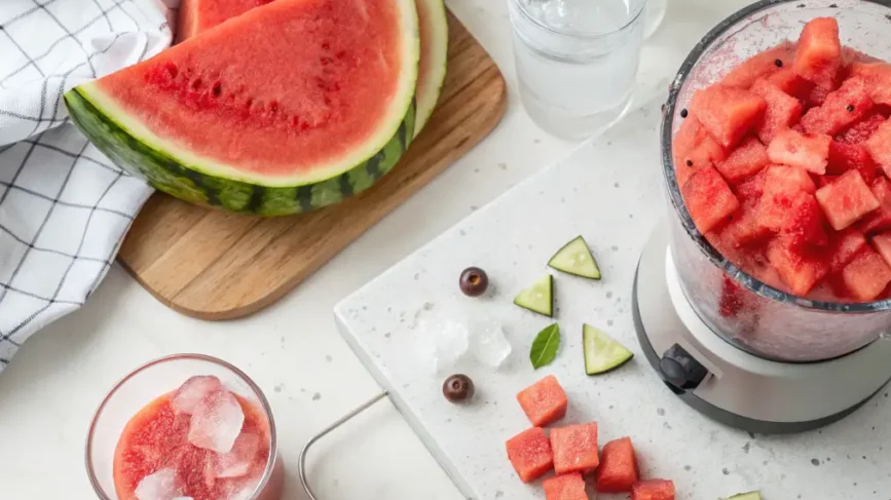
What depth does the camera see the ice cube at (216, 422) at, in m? 0.811 m.
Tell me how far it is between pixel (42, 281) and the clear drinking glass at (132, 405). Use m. 0.101 m.
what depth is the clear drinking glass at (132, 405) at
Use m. 0.836 m.
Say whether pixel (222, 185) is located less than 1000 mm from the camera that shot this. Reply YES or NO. YES.
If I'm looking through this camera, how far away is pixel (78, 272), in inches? 34.8 in.
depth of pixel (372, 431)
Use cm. 87.0 cm.
